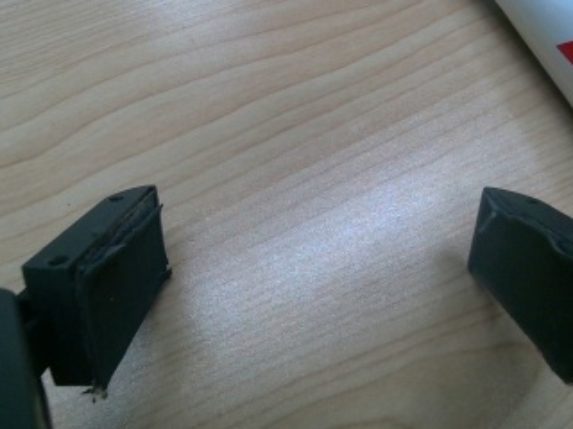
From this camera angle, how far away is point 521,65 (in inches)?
5.30

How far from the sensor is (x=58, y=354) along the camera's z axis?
2.60 inches

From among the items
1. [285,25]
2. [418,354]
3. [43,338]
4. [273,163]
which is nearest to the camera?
[43,338]

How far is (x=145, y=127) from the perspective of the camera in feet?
0.406

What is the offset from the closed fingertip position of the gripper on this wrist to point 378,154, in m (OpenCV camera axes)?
(0.017, -0.021, 0.008)

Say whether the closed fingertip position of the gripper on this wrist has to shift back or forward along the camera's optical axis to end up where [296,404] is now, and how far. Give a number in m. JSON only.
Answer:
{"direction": "back", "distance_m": 0.019}

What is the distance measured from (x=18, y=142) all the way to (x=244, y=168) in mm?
71

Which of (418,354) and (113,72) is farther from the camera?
(113,72)

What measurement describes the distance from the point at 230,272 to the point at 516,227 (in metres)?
0.069

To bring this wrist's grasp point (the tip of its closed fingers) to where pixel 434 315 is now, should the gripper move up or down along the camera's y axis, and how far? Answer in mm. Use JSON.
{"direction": "down", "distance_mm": 24}

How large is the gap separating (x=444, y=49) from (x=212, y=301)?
11.8cm

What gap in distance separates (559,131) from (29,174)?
16.6 centimetres

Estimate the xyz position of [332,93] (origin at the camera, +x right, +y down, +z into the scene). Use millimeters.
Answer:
(15, -40, 129)

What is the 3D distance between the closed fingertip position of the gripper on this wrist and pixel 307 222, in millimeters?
6

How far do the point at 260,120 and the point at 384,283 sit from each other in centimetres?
6.3

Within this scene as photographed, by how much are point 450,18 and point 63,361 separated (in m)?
0.161

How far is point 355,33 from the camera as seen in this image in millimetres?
141

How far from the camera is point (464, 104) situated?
0.128 meters

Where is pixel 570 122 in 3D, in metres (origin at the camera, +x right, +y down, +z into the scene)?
(0.093, -0.030, 0.125)

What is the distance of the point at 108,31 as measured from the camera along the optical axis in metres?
0.141

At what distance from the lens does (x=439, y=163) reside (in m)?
0.118

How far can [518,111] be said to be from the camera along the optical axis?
0.415 ft

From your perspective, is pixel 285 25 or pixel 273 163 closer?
pixel 273 163

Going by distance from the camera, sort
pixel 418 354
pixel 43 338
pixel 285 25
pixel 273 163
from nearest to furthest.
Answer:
pixel 43 338 → pixel 418 354 → pixel 273 163 → pixel 285 25

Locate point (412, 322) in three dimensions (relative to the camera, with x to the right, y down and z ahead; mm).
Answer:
(33, 28, 100)

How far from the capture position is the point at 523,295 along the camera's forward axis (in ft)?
0.254

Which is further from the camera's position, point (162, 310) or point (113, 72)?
point (113, 72)
